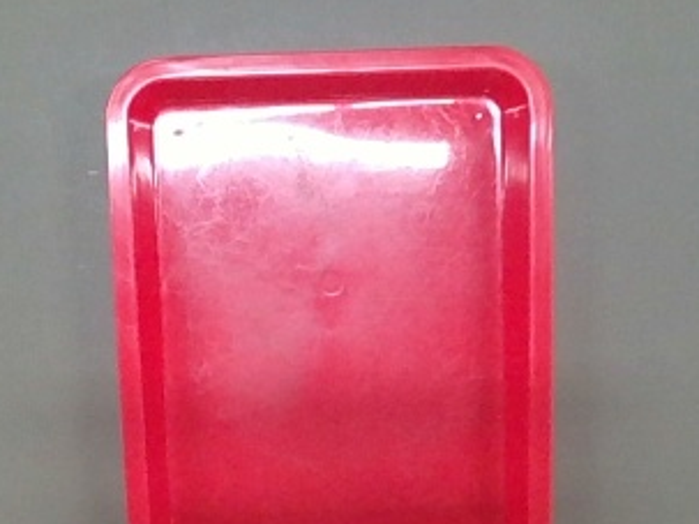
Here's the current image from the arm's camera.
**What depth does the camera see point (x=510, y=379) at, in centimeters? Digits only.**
56.9

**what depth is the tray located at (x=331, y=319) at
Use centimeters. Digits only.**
56.6

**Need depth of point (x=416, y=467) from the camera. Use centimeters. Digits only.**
57.2

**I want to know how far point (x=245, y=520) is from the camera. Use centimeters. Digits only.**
56.7

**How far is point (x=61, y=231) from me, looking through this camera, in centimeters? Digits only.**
55.6

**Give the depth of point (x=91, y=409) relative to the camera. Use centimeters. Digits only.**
56.0

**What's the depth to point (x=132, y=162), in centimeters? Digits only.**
53.3

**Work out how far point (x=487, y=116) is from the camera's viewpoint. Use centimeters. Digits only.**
56.7

